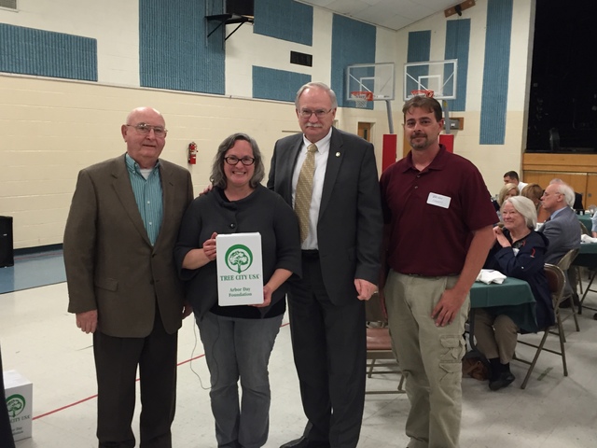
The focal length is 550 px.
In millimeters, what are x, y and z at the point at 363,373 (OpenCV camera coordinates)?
(293, 677, 2508)

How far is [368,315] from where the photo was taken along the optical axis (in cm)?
326

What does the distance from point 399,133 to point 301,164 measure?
12010 millimetres

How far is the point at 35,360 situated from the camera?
3857mm

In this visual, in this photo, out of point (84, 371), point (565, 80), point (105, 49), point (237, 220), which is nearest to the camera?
point (237, 220)

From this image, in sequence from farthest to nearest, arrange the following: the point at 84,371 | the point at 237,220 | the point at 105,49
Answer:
1. the point at 105,49
2. the point at 84,371
3. the point at 237,220

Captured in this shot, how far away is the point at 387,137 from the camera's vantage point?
32.6 feet

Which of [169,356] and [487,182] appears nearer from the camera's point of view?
[169,356]

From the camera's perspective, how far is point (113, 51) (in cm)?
816

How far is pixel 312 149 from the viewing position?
2447 mm

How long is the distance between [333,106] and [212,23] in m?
7.90

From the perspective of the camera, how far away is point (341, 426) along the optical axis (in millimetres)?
2479

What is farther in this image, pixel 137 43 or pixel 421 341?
pixel 137 43

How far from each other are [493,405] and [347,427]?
1.22 m

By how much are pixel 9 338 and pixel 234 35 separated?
283 inches

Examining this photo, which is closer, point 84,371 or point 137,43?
point 84,371

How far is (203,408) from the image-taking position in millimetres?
3160

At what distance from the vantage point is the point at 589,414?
3.15m

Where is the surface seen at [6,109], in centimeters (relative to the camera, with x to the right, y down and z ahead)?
(-370, -144, 701)

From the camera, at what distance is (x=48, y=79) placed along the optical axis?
7.38 m

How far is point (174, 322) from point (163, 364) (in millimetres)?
213

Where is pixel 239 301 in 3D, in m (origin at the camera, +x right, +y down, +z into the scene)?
(-0.23, 0.30, 2.16)

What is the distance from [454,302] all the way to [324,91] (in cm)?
105
